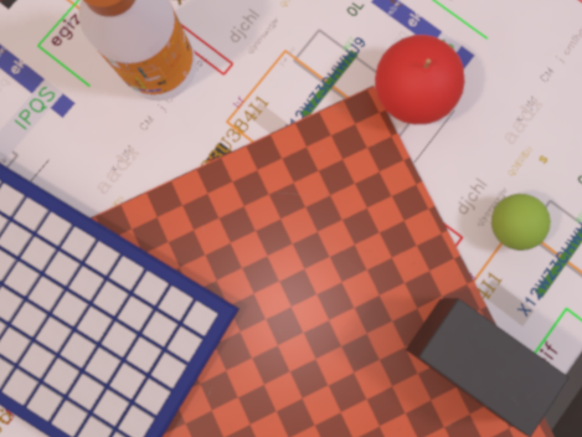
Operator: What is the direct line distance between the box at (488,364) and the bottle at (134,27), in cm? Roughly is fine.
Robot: The distance from the box at (488,364) to the bottle at (134,27) is 28 cm.
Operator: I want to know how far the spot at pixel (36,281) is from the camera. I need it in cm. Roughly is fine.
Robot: The distance between the camera and the spot at pixel (36,281) comes out to 46 cm.
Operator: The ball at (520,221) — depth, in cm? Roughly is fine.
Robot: The estimated depth of the ball at (520,221) from the camera is 43 cm.
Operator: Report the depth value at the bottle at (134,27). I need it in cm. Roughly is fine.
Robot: The camera sees the bottle at (134,27) at a depth of 39 cm.
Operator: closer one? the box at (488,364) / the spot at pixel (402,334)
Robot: From the camera's viewpoint, the closer of the box at (488,364) and the spot at pixel (402,334) is the box at (488,364).
